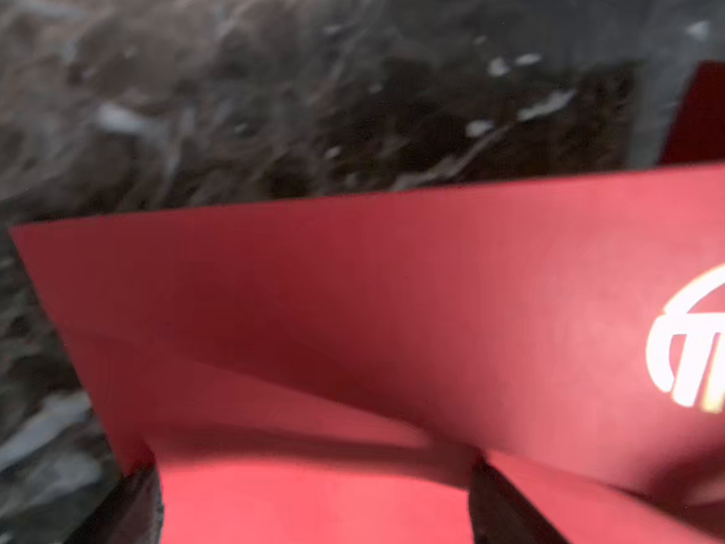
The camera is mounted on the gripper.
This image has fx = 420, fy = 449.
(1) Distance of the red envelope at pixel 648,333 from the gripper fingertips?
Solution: 0.077 meters
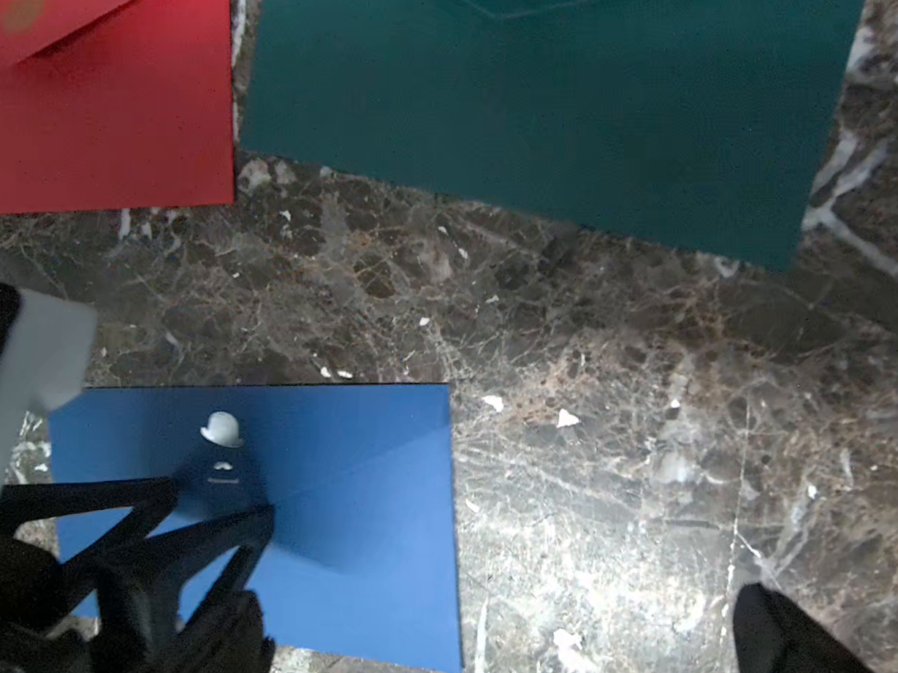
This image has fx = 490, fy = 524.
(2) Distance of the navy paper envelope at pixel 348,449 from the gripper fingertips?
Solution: 0.130 meters
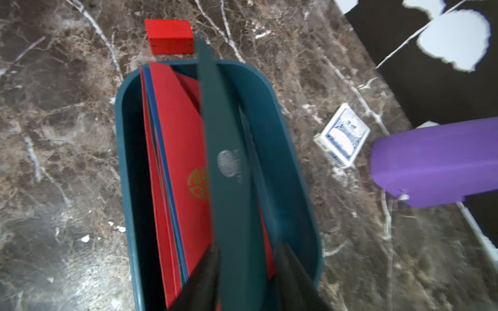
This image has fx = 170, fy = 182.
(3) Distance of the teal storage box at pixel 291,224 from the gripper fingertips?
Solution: 0.133 meters
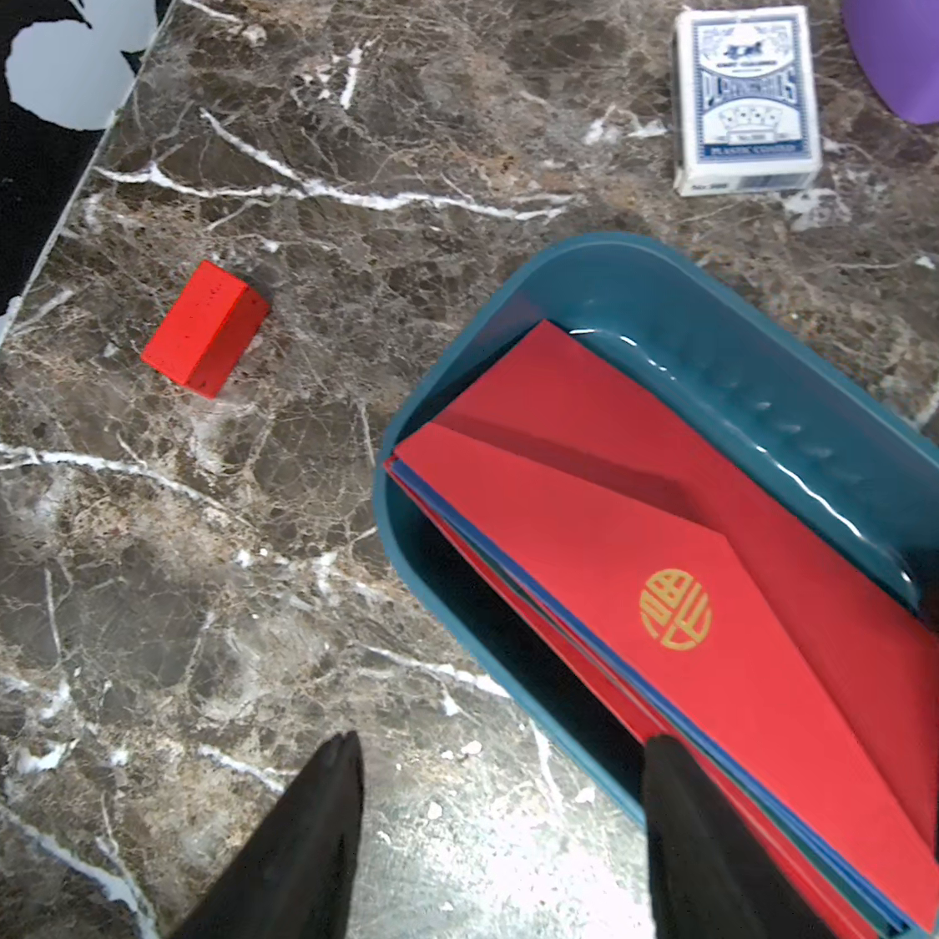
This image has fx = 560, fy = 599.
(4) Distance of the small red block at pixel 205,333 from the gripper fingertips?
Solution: 0.255 meters
